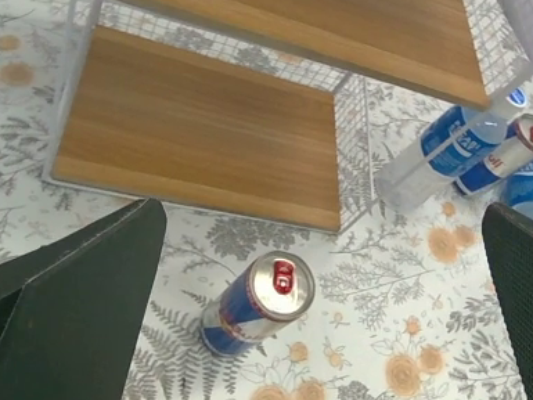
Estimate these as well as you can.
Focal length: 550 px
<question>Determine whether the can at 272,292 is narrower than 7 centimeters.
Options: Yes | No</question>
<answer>Yes</answer>
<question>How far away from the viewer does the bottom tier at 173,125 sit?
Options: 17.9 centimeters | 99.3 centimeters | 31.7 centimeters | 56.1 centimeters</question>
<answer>56.1 centimeters</answer>
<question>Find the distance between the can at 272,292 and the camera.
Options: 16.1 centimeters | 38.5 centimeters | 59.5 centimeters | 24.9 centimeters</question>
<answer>38.5 centimeters</answer>
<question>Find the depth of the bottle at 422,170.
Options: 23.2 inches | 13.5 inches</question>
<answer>23.2 inches</answer>
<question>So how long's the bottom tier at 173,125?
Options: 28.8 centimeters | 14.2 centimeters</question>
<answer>28.8 centimeters</answer>
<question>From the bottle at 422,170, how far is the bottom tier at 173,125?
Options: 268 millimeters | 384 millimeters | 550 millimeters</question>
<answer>268 millimeters</answer>
